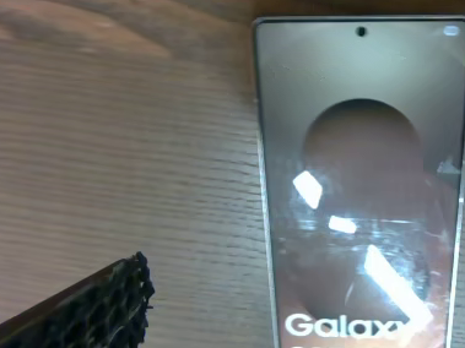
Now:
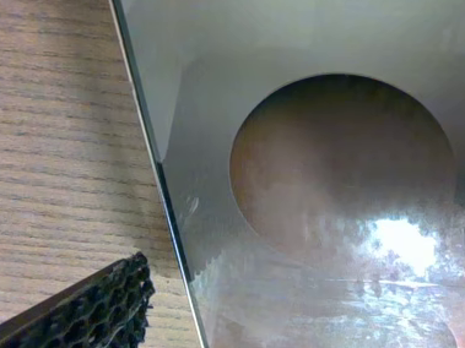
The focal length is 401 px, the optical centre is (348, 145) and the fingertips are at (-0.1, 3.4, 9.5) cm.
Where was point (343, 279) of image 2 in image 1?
[360, 219]
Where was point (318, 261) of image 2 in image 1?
[345, 207]
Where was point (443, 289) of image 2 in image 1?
[418, 225]
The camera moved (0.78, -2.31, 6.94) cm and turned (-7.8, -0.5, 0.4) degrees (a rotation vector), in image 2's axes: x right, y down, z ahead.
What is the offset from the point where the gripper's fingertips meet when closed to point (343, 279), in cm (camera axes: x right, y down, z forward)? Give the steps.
Match in image 1: (360, 219)
Lens distortion: small
Corrected for the turn = (360, 219) rotated by (7.8, 0.5, -0.4) degrees = (364, 164)
Disparity in y = 164 - 279 = -115 px
Pixels from centre = 164 - 145 = 19 px
Depth = (focal length · move down - pixels from centre · move ahead) / disparity = (401 · (-2.31) - 19 · 6.94) / (-115) = (-926.31 - 131.86) / (-115) = -1058.17 / (-115) = 9.2 cm
Right of the camera = (x - centre x) · depth / focal length = (343 - 348) · 9.2 / 401 = -0.1 cm
Down from the camera = (y - centre y) · depth / focal length = (279 - 145) · 9.2 / 401 = 3.1 cm
Offset = (right, down, depth) - fingertips = (-0.1, 3.1, 9.2) - (-0.1, 3.4, 9.5) = (0.0, -0.3, -0.3) cm
If I closed now, would that point be between the fingertips? yes
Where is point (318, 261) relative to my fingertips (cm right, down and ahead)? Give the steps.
Match in image 1: (345, 207)
Lens distortion: small
Corrected for the turn = (345, 207) rotated by (7.8, 0.5, -0.4) degrees = (349, 152)
Disparity in y = 152 - 261 = -109 px
Pixels from centre = 152 - 145 = 7 px
Depth = (focal length · move down - pixels from centre · move ahead) / disparity = (401 · (-2.31) - 7 · 6.94) / (-109) = (-926.31 - 48.58) / (-109) = -974.89 / (-109) = 8.9 cm
Right of the camera = (x - centre x) · depth / focal length = (318 - 348) · 8.9 / 401 = -0.7 cm
Down from the camera = (y - centre y) · depth / focal length = (261 - 145) · 8.9 / 401 = 2.6 cm
Offset = (right, down, depth) - fingertips = (-0.7, 2.6, 8.9) - (-0.1, 3.4, 9.5) = (-0.6, -0.8, -0.6) cm
If I closed now, would that point be between the fingertips? yes
